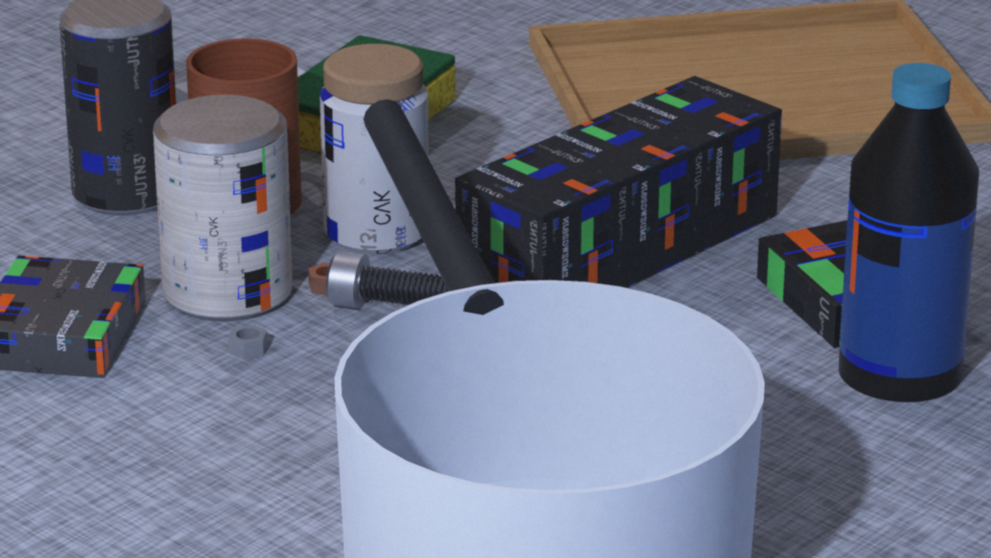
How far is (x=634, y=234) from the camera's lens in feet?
5.574

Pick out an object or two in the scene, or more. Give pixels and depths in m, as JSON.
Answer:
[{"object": "pot", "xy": [539, 411], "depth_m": 1.502}]

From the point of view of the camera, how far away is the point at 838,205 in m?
1.808

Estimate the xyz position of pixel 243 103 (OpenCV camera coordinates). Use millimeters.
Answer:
(-141, -99, 1673)

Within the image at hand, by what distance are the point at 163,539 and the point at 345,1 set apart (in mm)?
700

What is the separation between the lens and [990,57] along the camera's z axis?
200.8cm

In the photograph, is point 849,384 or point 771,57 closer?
point 849,384

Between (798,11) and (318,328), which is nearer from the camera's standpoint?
(318,328)

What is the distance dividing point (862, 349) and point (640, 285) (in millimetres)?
169

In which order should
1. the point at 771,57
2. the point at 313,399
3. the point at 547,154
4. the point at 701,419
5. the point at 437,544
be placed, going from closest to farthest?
the point at 437,544 → the point at 701,419 → the point at 313,399 → the point at 547,154 → the point at 771,57

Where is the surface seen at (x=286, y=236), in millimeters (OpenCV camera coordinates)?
(-118, -24, 1676)

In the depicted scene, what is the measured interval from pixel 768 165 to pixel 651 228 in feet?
0.337

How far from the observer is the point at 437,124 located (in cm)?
191.1

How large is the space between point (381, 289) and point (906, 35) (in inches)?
20.74

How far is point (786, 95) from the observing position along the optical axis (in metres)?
1.945

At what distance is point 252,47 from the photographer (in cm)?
179.7

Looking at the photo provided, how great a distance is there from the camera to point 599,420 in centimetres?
150.0

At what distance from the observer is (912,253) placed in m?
1.555
